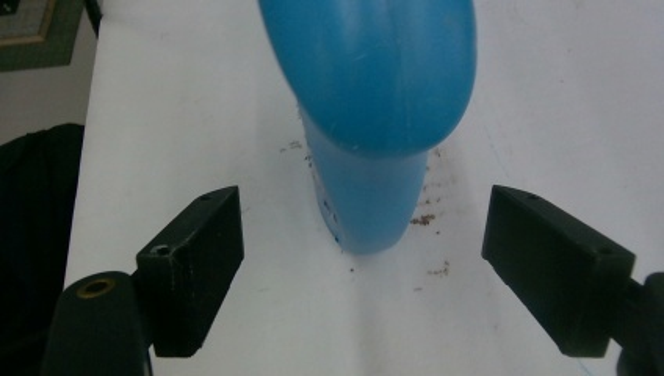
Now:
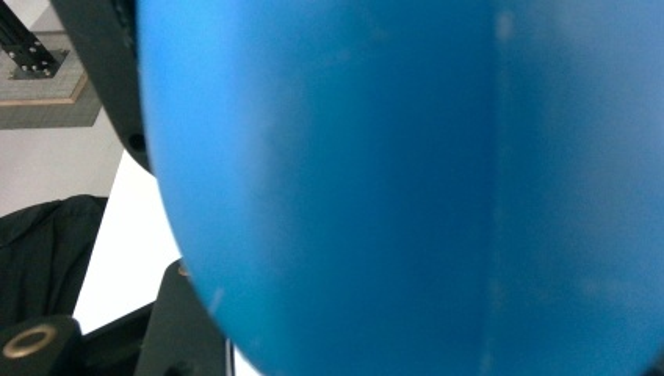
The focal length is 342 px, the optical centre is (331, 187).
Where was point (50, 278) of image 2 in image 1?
[52, 202]
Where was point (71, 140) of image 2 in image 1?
[51, 81]
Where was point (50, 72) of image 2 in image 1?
[11, 7]
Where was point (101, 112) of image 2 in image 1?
[76, 48]
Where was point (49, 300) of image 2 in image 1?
[55, 222]
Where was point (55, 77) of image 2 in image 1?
[17, 13]
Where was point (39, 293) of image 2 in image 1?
[45, 216]
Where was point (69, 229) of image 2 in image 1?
[60, 156]
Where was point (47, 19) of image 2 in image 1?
out of view
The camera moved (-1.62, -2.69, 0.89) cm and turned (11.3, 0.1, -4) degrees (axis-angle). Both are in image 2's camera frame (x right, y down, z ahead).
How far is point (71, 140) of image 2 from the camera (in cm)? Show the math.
Same point in image 1: (51, 81)
Lens distortion: small
Without the rotation = (51, 81) rotated by (-11.3, -0.1, 4) degrees = (68, 133)
Parallax in y = 133 − 140 = -7 px, too small to triangulate
Depth by eye ≈ 120.7 cm
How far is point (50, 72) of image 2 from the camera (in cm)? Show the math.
Same point in image 1: (11, 7)
Lens distortion: small
Without the rotation = (11, 7) rotated by (-11.3, -0.1, 4) degrees = (46, 66)
Parallax in y = 66 − 72 = -6 px, too small to triangulate
Depth by eye ≈ 137.2 cm
